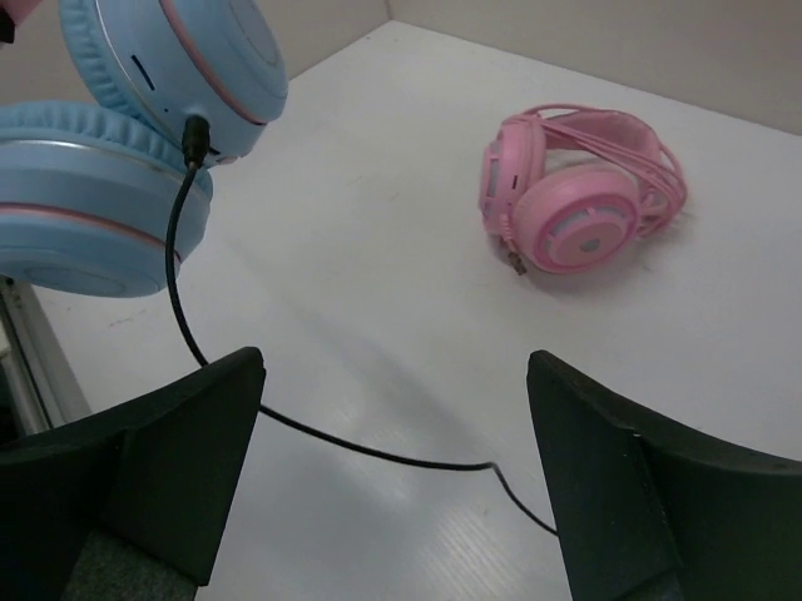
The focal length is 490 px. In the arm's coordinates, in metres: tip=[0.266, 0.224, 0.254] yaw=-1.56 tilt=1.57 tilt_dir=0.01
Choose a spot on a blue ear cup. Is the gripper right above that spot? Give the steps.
Blue ear cup: pixel (90, 178)
Where the gripper would land: (474, 551)
Gap right in the image ≈ -0.096 m
Gap up in the image ≈ 0.055 m
Image right, in the arm's axes = (cos(yaw), sin(yaw)) = (cos(-1.56), sin(-1.56)) = (0.011, -1.000)
Image up, in the arm's axes = (-sin(yaw), cos(yaw)) = (1.000, 0.011)
Move = gap right × image right + gap up × image up = -0.096 × (0.011, -1.000) + 0.055 × (1.000, 0.011) = (0.054, 0.097) m
New position = tip + move = (0.266, 0.224) + (0.054, 0.097) = (0.320, 0.321) m
Length of the move = √(0.054² + 0.097²) = 0.111 m
Lined up (within 0.02 m)? 0.111 ≥ 0.02, so no
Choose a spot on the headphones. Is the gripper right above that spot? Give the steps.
Headphones: pixel (567, 219)
Where the gripper would land: (474, 551)
Gap right in the image ≈ 0.098 m
Gap up in the image ≈ 0.215 m
Image right, in the arm's axes = (cos(yaw), sin(yaw)) = (cos(-1.56), sin(-1.56)) = (0.011, -1.000)
Image up, in the arm's axes = (-sin(yaw), cos(yaw)) = (1.000, 0.011)
Move = gap right × image right + gap up × image up = 0.098 × (0.011, -1.000) + 0.215 × (1.000, 0.011) = (0.216, -0.096) m
New position = tip + move = (0.266, 0.224) + (0.216, -0.096) = (0.482, 0.128) m
Length of the move = √(0.216² + (-0.096)²) = 0.236 m
Lined up (within 0.02 m)? 0.236 ≥ 0.02, so no
